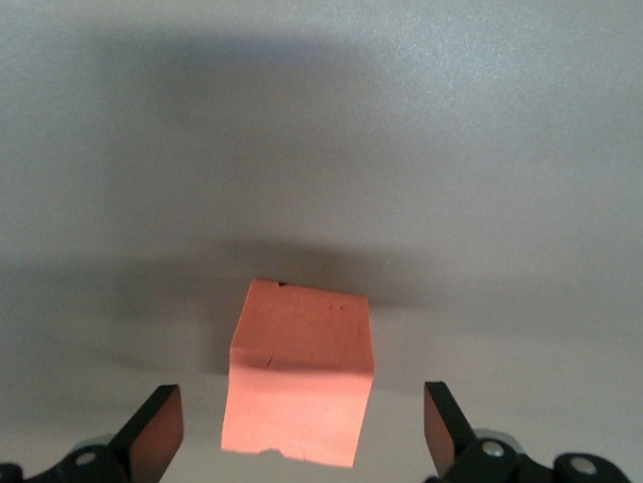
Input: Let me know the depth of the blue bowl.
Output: not in view
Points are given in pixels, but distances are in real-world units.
Input: Give an estimate of the distance between pixel (352,0) and pixel (20,170).
Output: approx. 18.3 cm
Input: Find an orange block. Give the pixel, then the depth in cm.
Output: (299,380), 17.6 cm
Input: What's the length of the vector from pixel (229,414) to pixel (79,287)?
Output: approx. 12.2 cm
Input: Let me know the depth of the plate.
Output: plate not visible
